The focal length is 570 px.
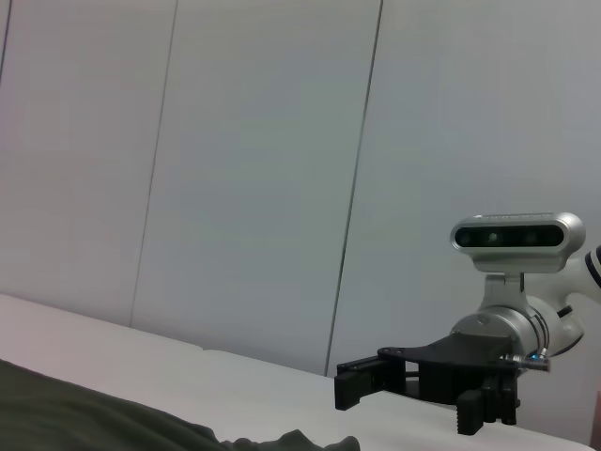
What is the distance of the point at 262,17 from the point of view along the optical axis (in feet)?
3.197

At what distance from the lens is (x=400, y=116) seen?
88.7cm

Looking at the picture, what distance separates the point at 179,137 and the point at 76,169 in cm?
22.1

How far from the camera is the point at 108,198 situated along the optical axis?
1.057 metres

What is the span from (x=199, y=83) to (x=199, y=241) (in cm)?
27.7

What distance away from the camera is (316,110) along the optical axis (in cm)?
93.3

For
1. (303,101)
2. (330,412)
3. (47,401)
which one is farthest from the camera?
(303,101)

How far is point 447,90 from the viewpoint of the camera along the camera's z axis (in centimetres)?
86.6

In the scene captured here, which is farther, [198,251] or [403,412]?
[198,251]

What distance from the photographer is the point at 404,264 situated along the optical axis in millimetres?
872

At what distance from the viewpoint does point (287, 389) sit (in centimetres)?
78.7

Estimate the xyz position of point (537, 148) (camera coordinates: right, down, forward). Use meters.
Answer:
(0.346, -0.114, 0.820)

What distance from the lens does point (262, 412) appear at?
67.6 centimetres

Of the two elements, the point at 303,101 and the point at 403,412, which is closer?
the point at 403,412

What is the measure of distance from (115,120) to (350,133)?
1.465 ft

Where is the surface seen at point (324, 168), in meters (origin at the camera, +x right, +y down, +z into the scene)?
(0.049, -0.098, 0.923)

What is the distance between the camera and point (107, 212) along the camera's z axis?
1.057m

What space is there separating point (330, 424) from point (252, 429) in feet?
0.340

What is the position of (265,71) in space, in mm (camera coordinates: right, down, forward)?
(-48, -265, 967)

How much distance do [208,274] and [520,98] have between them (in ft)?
1.851

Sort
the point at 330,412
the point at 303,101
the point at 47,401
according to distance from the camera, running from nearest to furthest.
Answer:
the point at 47,401 → the point at 330,412 → the point at 303,101

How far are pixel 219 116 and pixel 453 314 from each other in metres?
0.506

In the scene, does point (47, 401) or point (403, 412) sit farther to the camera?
point (403, 412)
